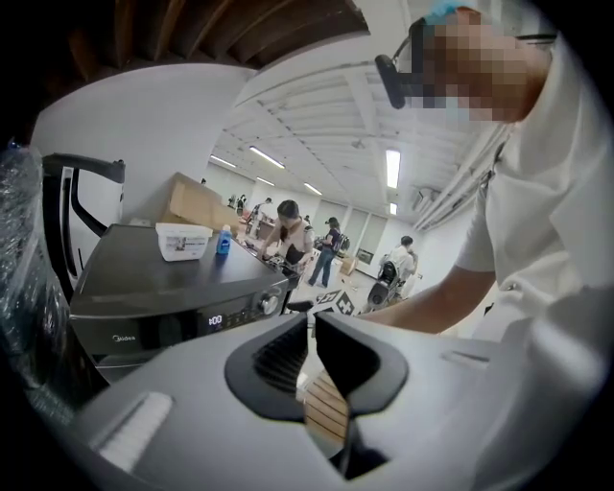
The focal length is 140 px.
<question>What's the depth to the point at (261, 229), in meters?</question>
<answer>4.446 m</answer>
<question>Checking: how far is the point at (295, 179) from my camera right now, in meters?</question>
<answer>4.835 m</answer>
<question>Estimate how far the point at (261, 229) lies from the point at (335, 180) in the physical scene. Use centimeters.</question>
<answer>282.9 cm</answer>
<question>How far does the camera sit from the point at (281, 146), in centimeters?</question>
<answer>330.1 cm</answer>
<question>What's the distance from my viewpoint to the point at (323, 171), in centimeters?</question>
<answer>398.5 cm</answer>
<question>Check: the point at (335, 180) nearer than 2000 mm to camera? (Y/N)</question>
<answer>N</answer>
